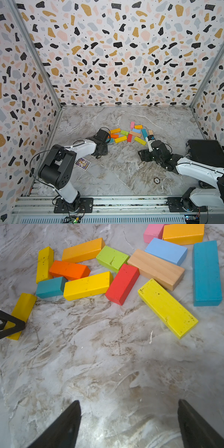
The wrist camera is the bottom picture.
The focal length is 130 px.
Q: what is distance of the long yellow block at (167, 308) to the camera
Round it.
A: 17cm
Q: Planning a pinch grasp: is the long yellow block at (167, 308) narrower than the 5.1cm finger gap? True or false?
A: True
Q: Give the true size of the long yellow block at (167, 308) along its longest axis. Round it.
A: 9cm
